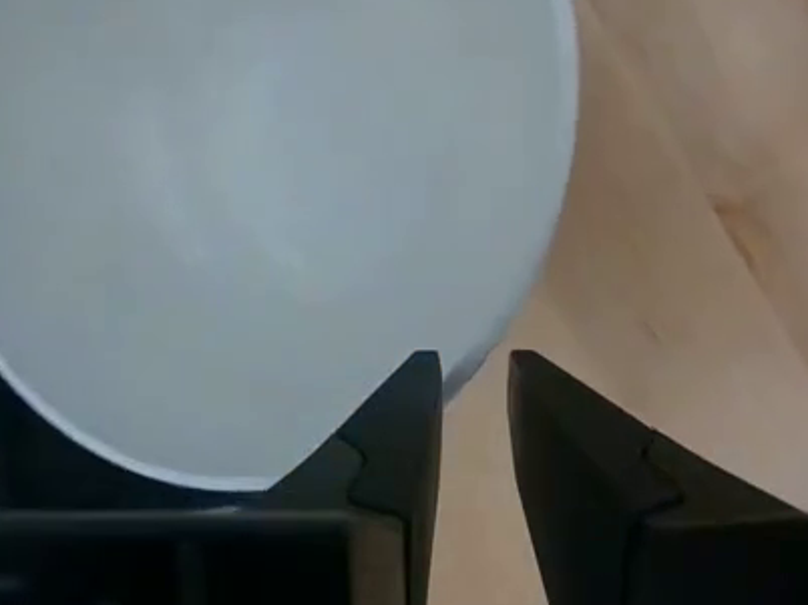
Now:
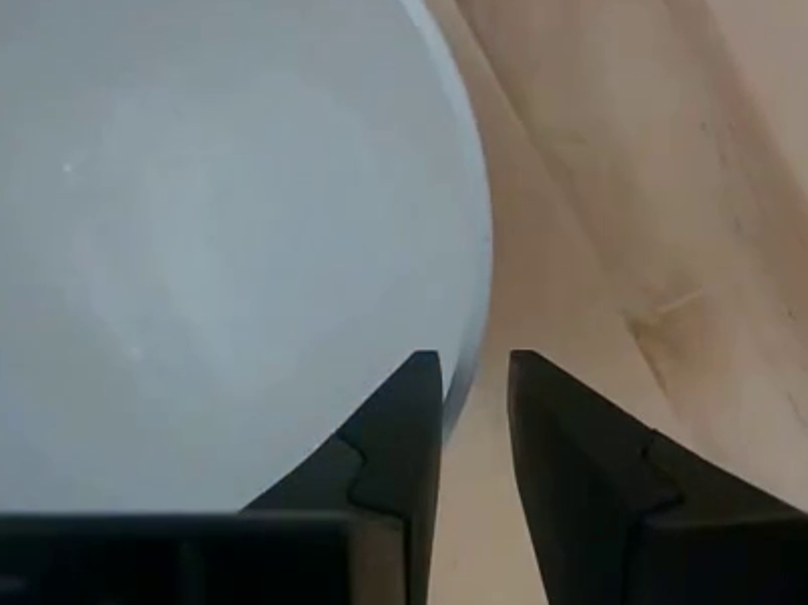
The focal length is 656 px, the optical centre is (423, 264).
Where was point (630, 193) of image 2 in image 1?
[710, 65]
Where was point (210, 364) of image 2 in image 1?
[277, 274]
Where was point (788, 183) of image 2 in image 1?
out of view
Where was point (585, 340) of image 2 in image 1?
[667, 225]
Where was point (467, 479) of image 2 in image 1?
hidden
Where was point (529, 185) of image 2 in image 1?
[602, 67]
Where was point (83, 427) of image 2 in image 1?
[155, 334]
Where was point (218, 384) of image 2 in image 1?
[286, 293]
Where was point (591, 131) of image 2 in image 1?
[667, 3]
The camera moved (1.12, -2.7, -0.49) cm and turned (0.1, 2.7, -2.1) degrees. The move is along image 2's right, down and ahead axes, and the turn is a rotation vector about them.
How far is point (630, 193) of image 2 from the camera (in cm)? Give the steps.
Match in image 1: (710, 65)
Lens distortion: small
With the camera's turn undone = (710, 65) rotated by (-0.1, -2.7, 2.1) degrees = (681, 80)
Disparity in y = 80 - 193 = -113 px
Pixels from centre = 80 - 264 = -184 px
Depth = (focal length × move down - pixels from centre × move ahead) / disparity = (656 × (-2.7) - (-184) × (-0.49)) / (-113) = (-1771.2 - 90.16) / (-113) = -1861.36 / (-113) = 16.5 cm
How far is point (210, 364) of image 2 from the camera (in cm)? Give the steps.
Match in image 1: (277, 274)
Lens distortion: small
With the camera's turn undone = (277, 274) rotated by (-0.1, -2.7, 2.1) degrees = (244, 269)
Disparity in y = 269 - 364 = -95 px
Pixels from centre = 269 - 264 = 5 px
Depth = (focal length × move down - pixels from centre × move ahead) / disparity = (656 × (-2.7) - 5 × (-0.49)) / (-95) = (-1771.2 - (-2.45)) / (-95) = -1768.75 / (-95) = 18.6 cm
